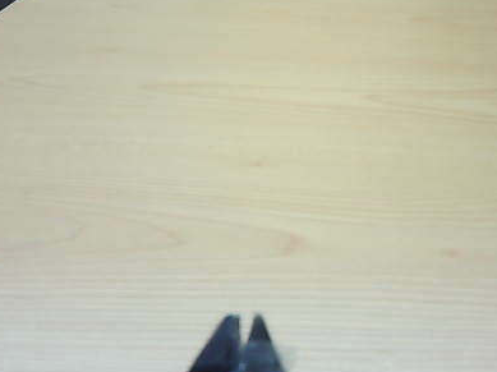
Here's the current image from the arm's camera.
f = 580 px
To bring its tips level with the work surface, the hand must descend 0.159 m.
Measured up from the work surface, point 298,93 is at 0.000 m.
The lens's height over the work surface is 0.238 m.
